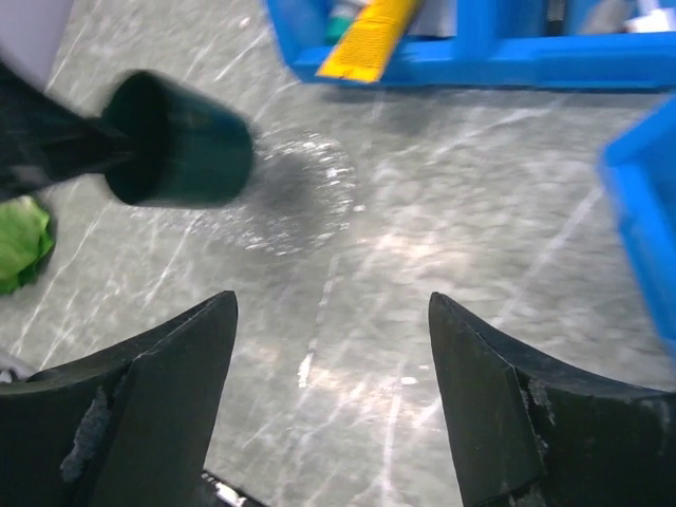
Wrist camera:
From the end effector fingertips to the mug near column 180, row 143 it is 17 centimeters.
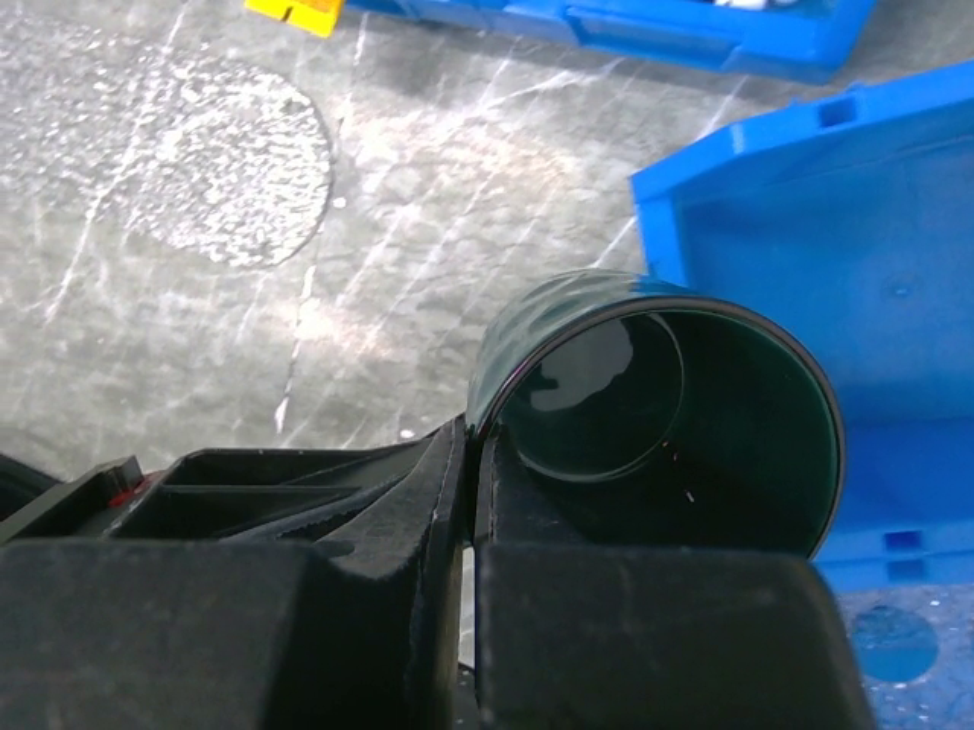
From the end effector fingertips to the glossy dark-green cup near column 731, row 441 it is 8 centimeters.
